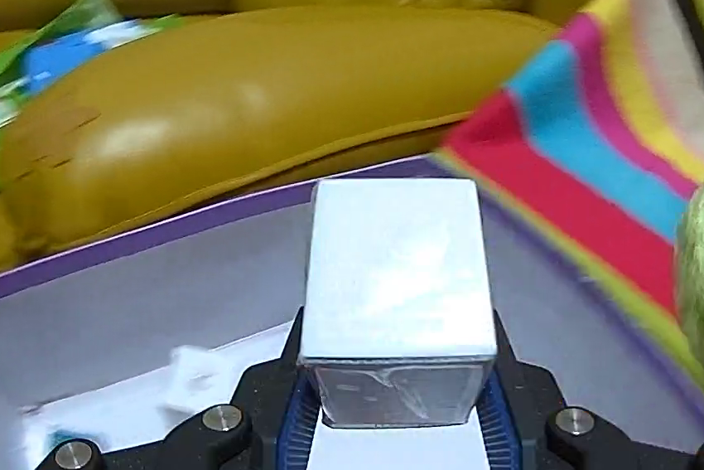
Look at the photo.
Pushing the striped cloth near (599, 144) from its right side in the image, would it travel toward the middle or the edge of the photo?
the middle
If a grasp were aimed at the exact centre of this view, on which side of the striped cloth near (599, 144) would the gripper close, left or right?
left
